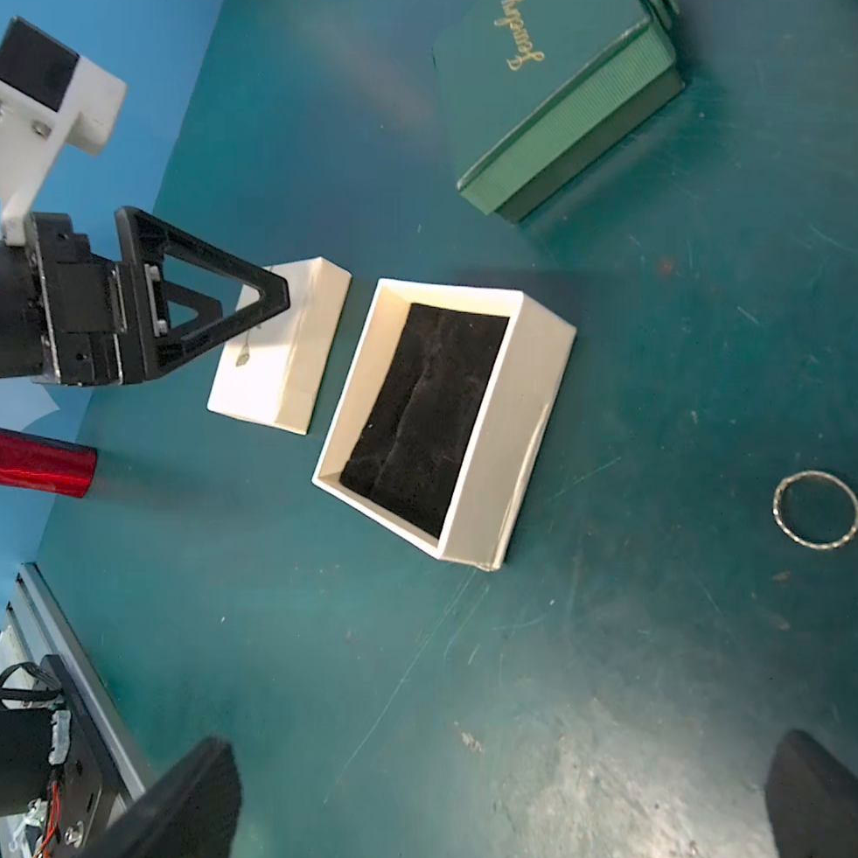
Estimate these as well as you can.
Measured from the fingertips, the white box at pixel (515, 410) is 12.3 cm away.
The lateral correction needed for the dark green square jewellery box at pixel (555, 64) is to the right.
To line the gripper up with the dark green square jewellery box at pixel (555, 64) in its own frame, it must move 10.9 cm up.
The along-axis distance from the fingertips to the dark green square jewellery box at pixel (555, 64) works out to 17.7 cm.
